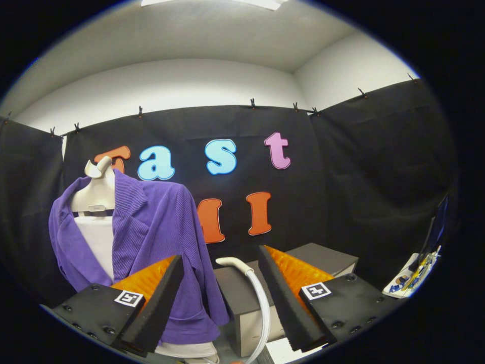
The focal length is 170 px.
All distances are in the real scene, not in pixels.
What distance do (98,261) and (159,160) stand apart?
2.624ft

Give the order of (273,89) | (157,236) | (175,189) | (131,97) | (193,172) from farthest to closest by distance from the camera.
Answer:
(273,89)
(131,97)
(193,172)
(175,189)
(157,236)

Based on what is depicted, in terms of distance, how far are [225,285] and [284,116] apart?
133.8 cm

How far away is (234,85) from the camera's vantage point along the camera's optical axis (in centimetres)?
165.2

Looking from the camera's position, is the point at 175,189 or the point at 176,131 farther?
the point at 176,131

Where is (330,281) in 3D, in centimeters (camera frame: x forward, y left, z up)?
(7.2, -5.7, -6.7)

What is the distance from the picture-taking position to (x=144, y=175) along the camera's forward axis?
0.878m

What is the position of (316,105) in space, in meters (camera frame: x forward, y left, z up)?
(1.843, -1.032, 1.174)

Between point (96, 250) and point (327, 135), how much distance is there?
1.583m

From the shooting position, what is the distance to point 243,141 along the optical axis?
3.542 feet

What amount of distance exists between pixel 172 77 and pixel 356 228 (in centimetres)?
246.1

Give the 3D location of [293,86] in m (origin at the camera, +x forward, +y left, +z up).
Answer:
(1.969, -0.803, 1.598)

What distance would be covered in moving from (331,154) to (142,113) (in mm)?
1485

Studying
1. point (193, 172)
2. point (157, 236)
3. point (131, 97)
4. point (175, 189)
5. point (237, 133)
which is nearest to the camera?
point (157, 236)

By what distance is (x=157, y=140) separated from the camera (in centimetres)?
92.5

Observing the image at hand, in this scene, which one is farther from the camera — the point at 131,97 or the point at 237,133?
the point at 131,97

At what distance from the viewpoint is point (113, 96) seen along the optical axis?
1.169 m

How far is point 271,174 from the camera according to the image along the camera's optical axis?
111.1 cm

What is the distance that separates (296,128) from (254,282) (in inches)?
48.55

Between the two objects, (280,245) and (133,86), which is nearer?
(280,245)

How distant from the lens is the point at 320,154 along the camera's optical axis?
4.223 ft

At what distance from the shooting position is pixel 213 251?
96.5 cm

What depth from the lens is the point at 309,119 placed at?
131.6 cm
